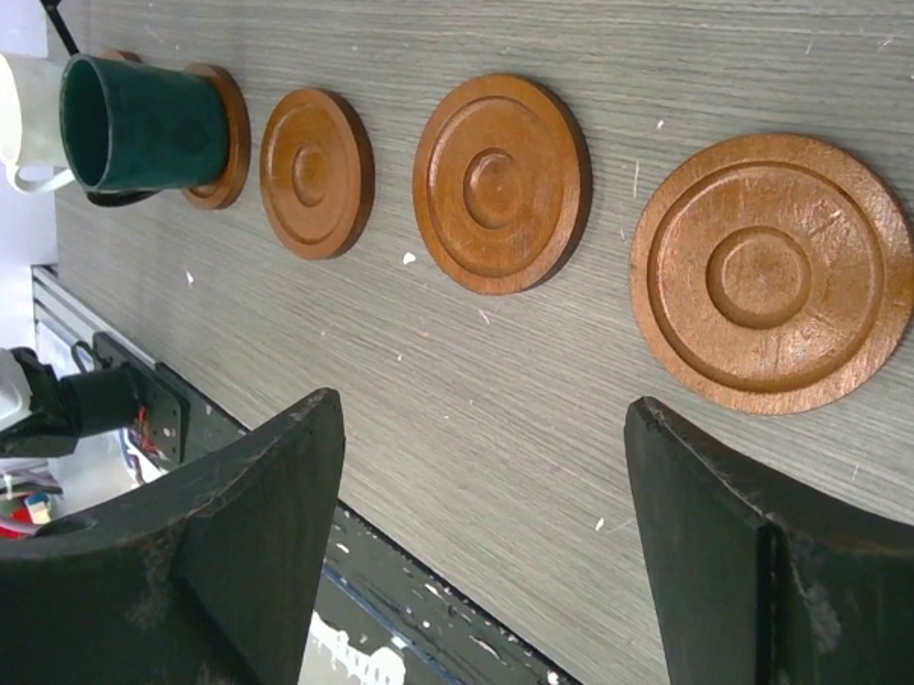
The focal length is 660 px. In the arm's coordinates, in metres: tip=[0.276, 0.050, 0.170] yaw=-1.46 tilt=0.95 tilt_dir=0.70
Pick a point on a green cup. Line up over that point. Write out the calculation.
Green cup: pixel (143, 114)
Going straight down, the gripper lands at: (720, 334)
Error right in the image ≈ -0.376 m
Error up in the image ≈ 0.124 m
Image right, in the arm's axes = (cos(yaw), sin(yaw)) = (cos(-1.46), sin(-1.46)) = (0.111, -0.994)
Image up, in the arm's axes = (-sin(yaw), cos(yaw)) = (0.994, 0.111)
Move = error right × image right + error up × image up = -0.376 × (0.111, -0.994) + 0.124 × (0.994, 0.111) = (0.082, 0.388) m
New position = tip + move = (0.276, 0.050) + (0.082, 0.388) = (0.358, 0.438) m
Distance to move = √(0.082² + 0.388²) = 0.397 m
Lined up before the move (within 0.02 m)? 0.397 ≥ 0.02, so no
